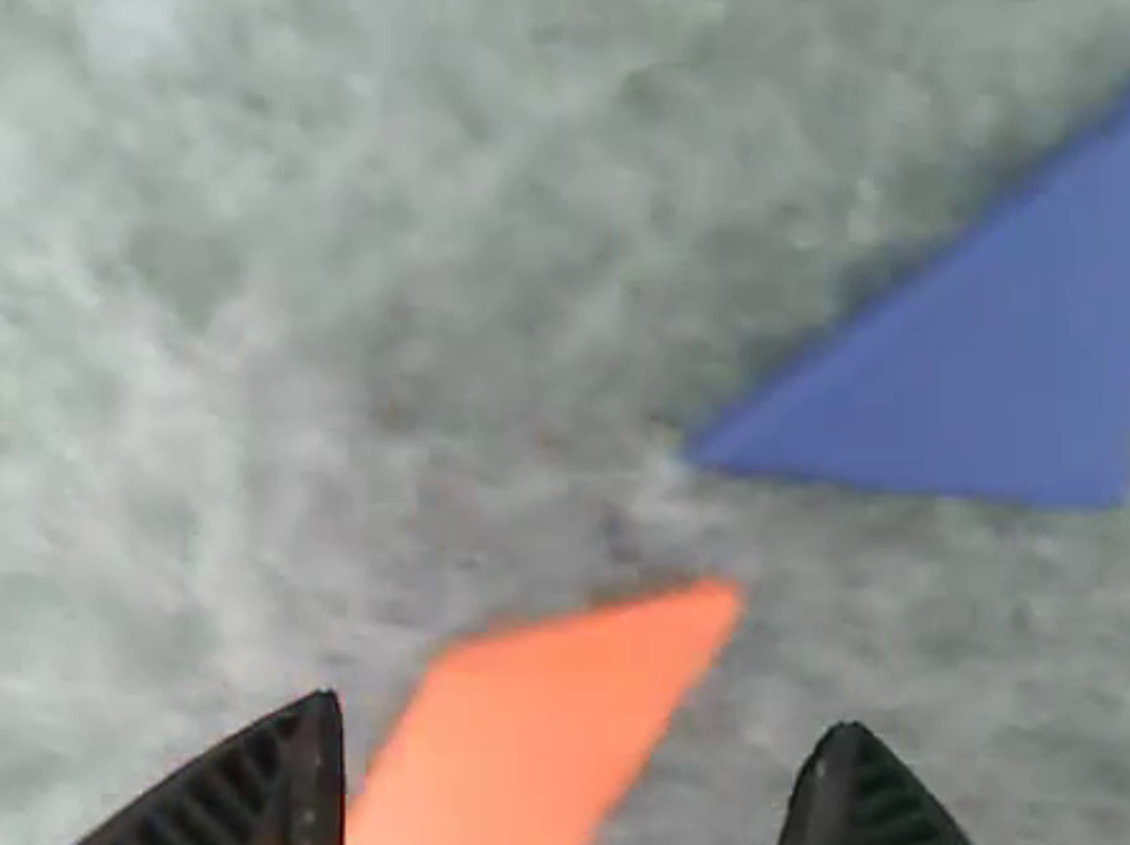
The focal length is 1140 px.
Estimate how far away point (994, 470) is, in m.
0.128
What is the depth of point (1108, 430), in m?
0.126
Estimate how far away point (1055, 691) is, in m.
0.141
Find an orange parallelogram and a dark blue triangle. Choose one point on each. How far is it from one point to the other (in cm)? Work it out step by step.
Orange parallelogram: pixel (521, 767), depth ≈ 14.3 cm
Dark blue triangle: pixel (991, 361), depth ≈ 12.5 cm
Gap across the image ≈ 6.9 cm
Depth gap = 14.3 − 12.5 = 1.8 cm
Straight-line distance = √(gap across the image² + depth gap²) = √(6.9² + 1.8²) = 7.1 cm
